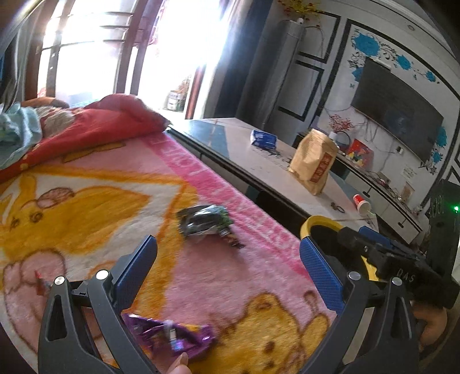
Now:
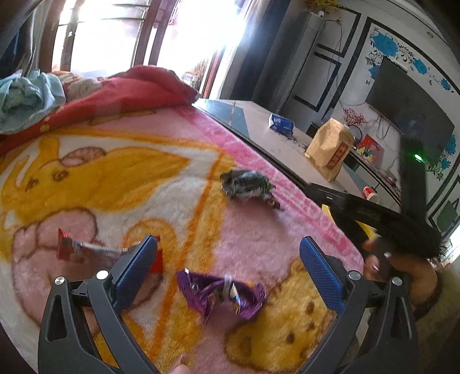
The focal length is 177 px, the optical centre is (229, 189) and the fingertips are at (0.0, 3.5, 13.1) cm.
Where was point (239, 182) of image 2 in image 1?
[194, 220]
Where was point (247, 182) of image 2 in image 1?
[203, 220]
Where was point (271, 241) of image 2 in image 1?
[227, 281]
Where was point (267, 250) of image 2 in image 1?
[222, 290]
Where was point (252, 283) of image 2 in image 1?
[197, 326]
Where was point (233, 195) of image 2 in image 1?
[187, 235]
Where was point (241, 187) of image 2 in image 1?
[196, 225]
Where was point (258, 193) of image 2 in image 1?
[214, 230]
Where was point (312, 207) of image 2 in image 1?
[283, 235]
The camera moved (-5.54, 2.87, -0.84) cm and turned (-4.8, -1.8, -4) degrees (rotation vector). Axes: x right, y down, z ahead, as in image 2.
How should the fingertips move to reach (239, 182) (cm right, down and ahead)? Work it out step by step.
In image 1: (194, 220)
Lens distortion: small
With the camera's turn undone = (194, 220) rotated by (4.8, 1.8, 4) degrees = (199, 203)
Disparity in x = 199 - 239 = -40 px
Pixels from centre = 199 - 229 = -30 px
Depth = (focal length × move right - pixels from centre × move ahead) / disparity = (177 × (-5.54) - (-30) × (-0.84)) / (-40) = (-980.58 - 25.2) / (-40) = -1005.78 / (-40) = 25.1 cm
Right of the camera = (x - centre x) × depth / focal length = (239 - 229) × 25.1 / 177 = 1.4 cm
Down from the camera = (y - centre y) × depth / focal length = (182 - 189) × 25.1 / 177 = -1.0 cm
Offset = (right, down, depth) - fingertips = (1.4, -1.0, 25.1) - (0.0, 3.5, 13.1) = (1.4, -4.5, 12.0) cm
Between the fingers? no
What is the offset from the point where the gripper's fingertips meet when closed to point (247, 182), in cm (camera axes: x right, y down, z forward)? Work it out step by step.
In image 1: (203, 220)
Lens distortion: small
With the camera's turn undone = (203, 220) rotated by (4.8, 1.8, 4) degrees = (207, 203)
Disparity in x = 207 - 247 = -40 px
Pixels from centre = 207 - 229 = -22 px
Depth = (focal length × move right - pixels from centre × move ahead) / disparity = (177 × (-5.54) - (-22) × (-0.84)) / (-40) = (-980.58 - 18.48) / (-40) = -999.06 / (-40) = 25.0 cm
Right of the camera = (x - centre x) × depth / focal length = (247 - 229) × 25.0 / 177 = 2.5 cm
Down from the camera = (y - centre y) × depth / focal length = (182 - 189) × 25.0 / 177 = -1.0 cm
Offset = (right, down, depth) - fingertips = (2.5, -1.0, 25.0) - (0.0, 3.5, 13.1) = (2.5, -4.5, 11.9) cm
Between the fingers? no
